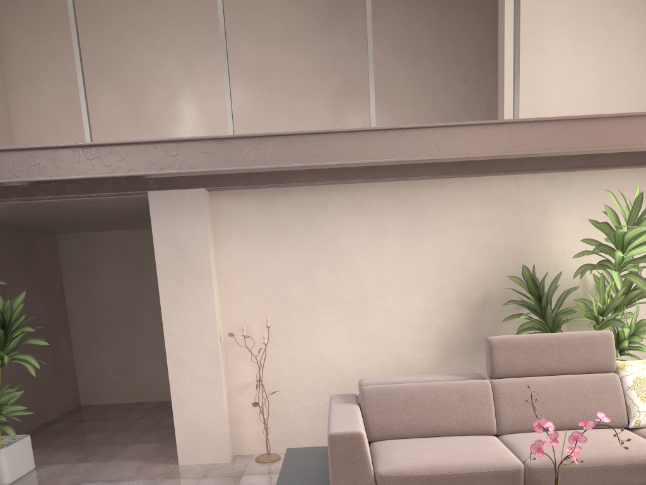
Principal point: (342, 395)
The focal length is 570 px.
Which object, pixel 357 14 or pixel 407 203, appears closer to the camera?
pixel 407 203

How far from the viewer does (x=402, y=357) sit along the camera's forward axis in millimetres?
4462

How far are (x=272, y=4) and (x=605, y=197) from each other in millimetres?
3789

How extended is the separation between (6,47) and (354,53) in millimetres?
3448

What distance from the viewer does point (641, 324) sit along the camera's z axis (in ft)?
12.6

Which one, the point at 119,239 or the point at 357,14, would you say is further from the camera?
the point at 119,239

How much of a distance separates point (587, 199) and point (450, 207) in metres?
1.01

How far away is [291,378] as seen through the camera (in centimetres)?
449

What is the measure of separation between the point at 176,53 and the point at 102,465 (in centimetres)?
411

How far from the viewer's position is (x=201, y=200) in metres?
4.05

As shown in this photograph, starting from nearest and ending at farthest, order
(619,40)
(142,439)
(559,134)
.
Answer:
(559,134), (619,40), (142,439)

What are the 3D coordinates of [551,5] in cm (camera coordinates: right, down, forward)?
(148, -276, 406)

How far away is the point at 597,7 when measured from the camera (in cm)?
407

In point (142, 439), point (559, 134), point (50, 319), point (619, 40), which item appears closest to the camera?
point (559, 134)

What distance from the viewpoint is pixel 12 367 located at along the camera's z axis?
5584mm

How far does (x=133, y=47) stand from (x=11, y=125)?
1.47 meters

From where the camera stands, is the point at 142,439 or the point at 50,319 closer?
the point at 142,439

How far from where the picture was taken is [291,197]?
4222 millimetres

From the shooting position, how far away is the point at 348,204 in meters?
4.23

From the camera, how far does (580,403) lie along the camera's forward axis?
3.43 meters

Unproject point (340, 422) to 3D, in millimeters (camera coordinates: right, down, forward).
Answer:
(-8, 144, 3091)

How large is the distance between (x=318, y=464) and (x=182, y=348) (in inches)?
58.3

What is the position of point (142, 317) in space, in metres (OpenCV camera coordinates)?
(-2.37, -0.93, 6.78)
